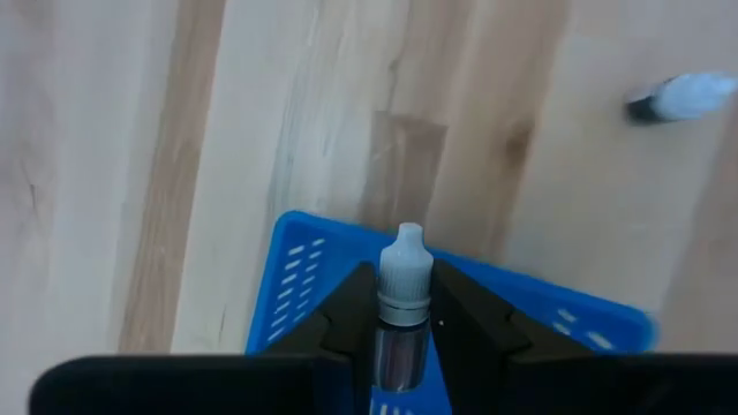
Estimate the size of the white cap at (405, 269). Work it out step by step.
True size ≈ 2.8 cm
Edge pixels: (401, 326), (409, 222)
Apparent size = sqrt((409 - 401)^2 + (326 - 222)^2) = 104 px
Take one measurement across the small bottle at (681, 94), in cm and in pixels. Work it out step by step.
True size ≈ 1.8 cm
Edge pixels: (679, 76), (684, 119)
Apparent size = sqrt((684 - 679)^2 + (119 - 76)^2) = 43 px
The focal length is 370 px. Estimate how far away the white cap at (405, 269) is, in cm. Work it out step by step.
Depth = focal length * true size / apparent size = 370 * 2.8 / 104 = 10.0 cm
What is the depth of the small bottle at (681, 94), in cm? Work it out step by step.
Depth = focal length * true size / apparent size = 370 * 1.8 / 43 = 15.5 cm
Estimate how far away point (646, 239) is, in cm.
19.7
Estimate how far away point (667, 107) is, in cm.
15.9
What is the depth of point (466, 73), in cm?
19.6
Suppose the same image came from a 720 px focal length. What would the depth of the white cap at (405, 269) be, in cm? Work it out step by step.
Depth = focal length * true size / apparent size = 720 * 2.8 / 104 = 19.4 cm
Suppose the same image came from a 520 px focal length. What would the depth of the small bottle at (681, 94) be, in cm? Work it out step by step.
Depth = focal length * true size / apparent size = 520 * 1.8 / 43 = 21.8 cm
